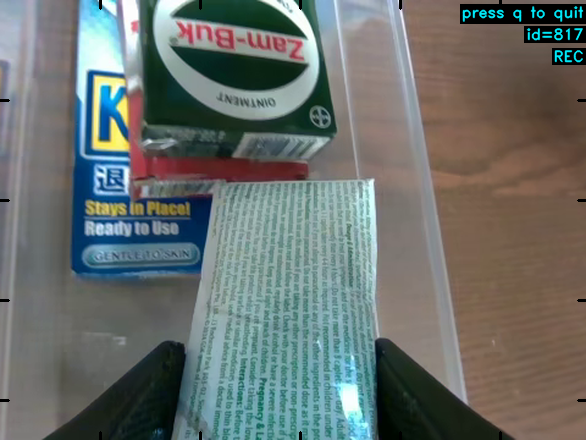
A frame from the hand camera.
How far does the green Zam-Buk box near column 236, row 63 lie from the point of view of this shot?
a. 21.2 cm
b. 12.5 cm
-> b
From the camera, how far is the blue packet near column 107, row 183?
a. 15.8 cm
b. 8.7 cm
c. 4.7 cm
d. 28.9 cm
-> a
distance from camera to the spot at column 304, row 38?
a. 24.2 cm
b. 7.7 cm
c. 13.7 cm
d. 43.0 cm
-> c
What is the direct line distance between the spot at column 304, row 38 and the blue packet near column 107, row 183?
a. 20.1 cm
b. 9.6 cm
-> b
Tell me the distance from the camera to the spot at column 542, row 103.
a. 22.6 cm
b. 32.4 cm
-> b
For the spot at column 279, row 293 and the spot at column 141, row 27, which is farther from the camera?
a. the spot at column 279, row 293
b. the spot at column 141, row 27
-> b
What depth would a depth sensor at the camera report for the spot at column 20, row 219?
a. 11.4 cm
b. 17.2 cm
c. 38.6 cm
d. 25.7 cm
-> b
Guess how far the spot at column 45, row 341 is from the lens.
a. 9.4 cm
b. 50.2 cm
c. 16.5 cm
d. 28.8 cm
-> c
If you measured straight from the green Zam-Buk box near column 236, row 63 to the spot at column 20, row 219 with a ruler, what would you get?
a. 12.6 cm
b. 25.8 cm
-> a
